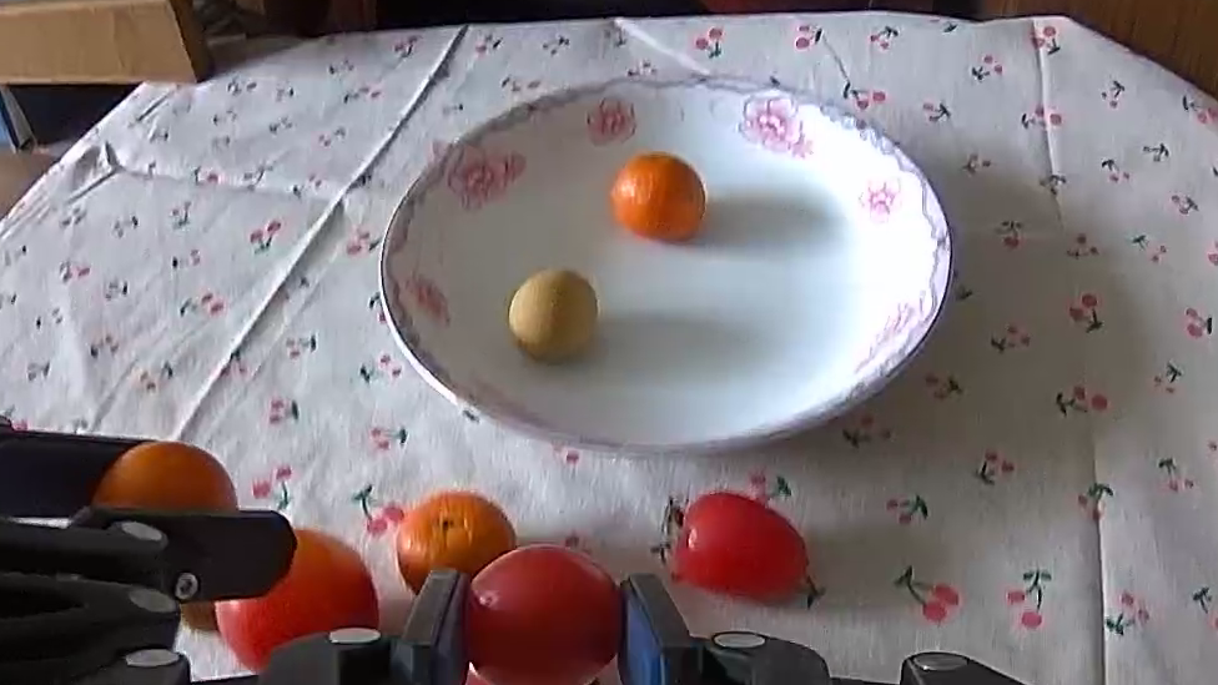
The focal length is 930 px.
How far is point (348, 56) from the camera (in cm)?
46.8
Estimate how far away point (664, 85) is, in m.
0.350
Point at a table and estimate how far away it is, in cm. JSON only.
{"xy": [1156, 412], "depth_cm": 25.2}
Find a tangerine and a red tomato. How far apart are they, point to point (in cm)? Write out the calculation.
Tangerine: pixel (453, 539), depth ~ 23.6 cm
Red tomato: pixel (738, 543), depth ~ 22.9 cm
Difference across the image ~ 7.2 cm
Depth difference = 23.6 - 22.9 = 0.7 cm
Total distance = sqrt(difference across the image**2 + depth difference**2) = sqrt(7.2**2 + 0.7**2) = 7.2 cm
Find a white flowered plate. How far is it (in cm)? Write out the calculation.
Pixel: (894, 312)
Edge pixels: (380, 269), (951, 258)
Apparent size = sqrt((951 - 380)**2 + (269 - 258)**2) = 571 px
Actual size ~ 18.0 cm
Depth = focal length * actual size / apparent size = 930 * 18.0 / 571 = 29.3 cm
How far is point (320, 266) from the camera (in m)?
0.355
